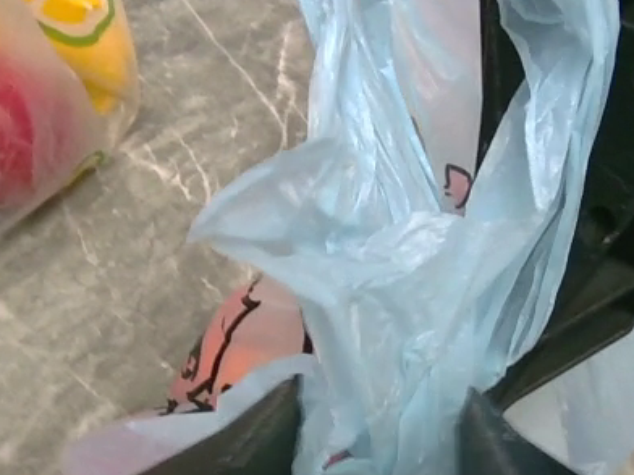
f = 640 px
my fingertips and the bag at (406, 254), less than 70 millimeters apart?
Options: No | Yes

Yes

